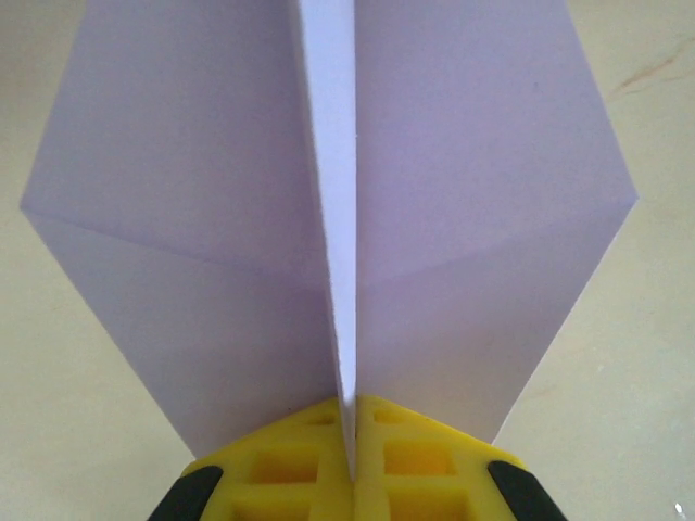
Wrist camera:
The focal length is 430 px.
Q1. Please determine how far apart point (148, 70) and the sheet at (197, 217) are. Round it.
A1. That's roughly 4 centimetres.

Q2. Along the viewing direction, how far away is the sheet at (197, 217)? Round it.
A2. 10 centimetres.

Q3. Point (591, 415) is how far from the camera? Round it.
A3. 12 centimetres or so.

